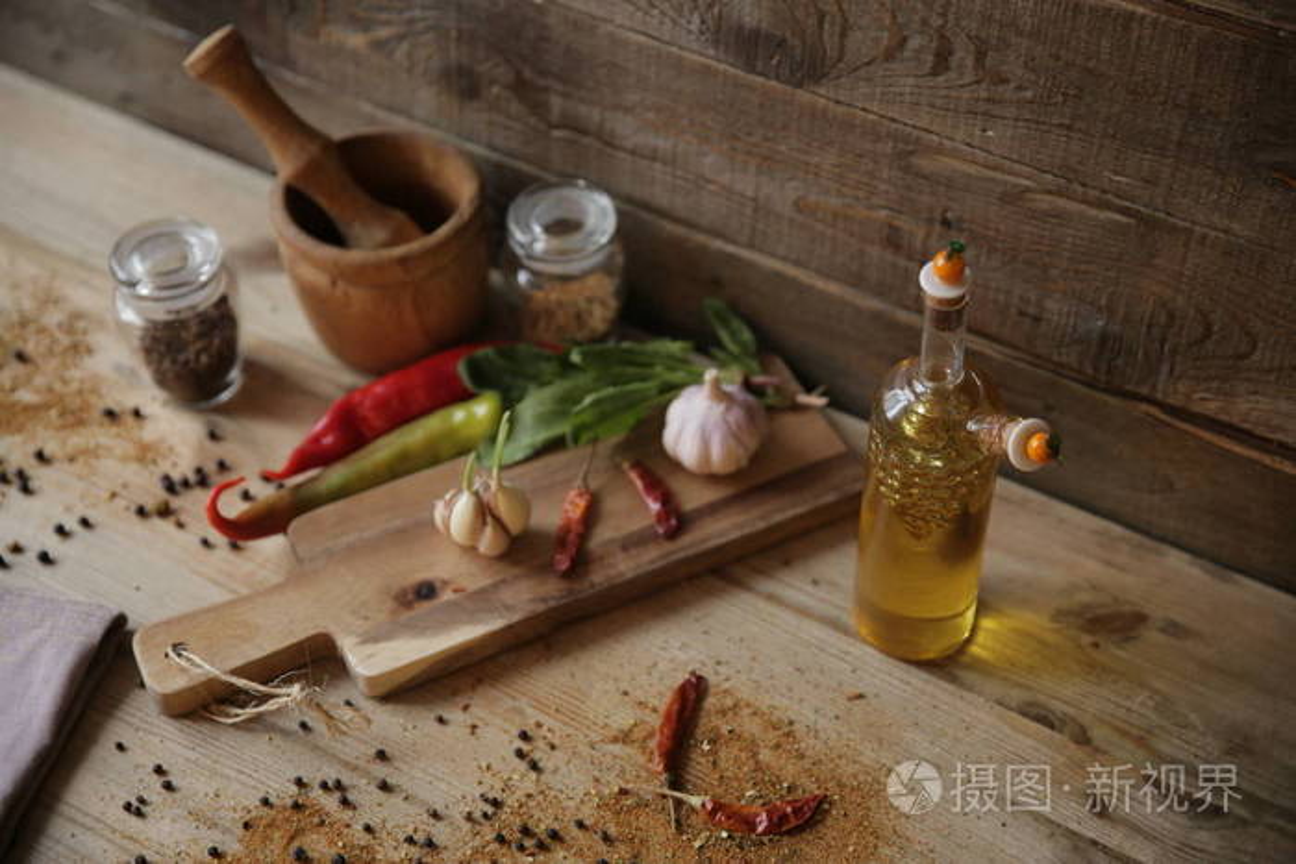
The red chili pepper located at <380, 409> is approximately 3 cm in width.
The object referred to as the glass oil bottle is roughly 21 cm long.
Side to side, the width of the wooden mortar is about 13 cm.
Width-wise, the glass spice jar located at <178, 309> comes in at 7 cm.
